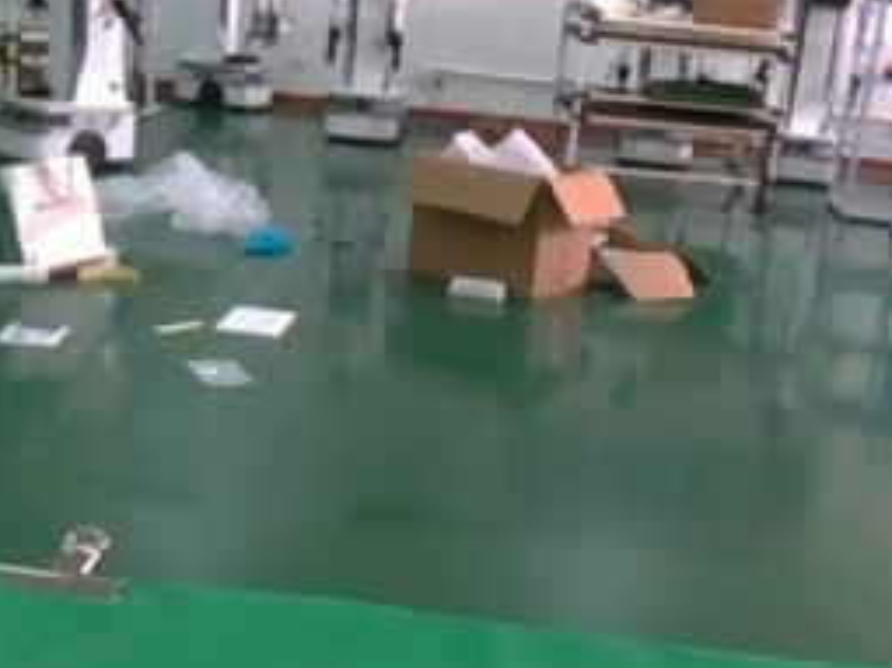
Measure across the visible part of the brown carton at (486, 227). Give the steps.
Actual size ≈ 57.1 cm
Edge pixels: (410, 220), (591, 238)
Apparent size = √((591 − 410)² + (238 − 220)²) = 182 px
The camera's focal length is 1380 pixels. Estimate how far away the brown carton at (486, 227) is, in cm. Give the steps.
Distance = focal length × actual size / apparent size = 1380 × 57.1 / 182 = 433.0 cm
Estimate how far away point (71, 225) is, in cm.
396.5
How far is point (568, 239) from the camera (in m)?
4.29
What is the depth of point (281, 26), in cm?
735.5
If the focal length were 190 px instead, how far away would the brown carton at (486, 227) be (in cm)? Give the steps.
Distance = focal length × actual size / apparent size = 190 × 57.1 / 182 = 59.6 cm
